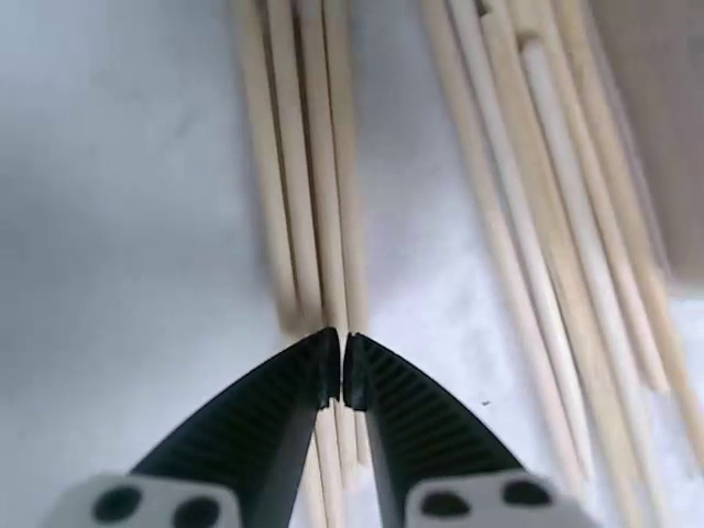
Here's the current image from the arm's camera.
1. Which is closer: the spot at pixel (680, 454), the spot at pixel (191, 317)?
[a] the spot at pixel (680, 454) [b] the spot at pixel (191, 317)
b
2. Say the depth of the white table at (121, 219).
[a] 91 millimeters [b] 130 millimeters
b
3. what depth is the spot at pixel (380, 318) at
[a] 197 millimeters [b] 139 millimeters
b
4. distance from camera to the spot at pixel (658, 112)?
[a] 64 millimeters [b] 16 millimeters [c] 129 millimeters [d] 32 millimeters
c
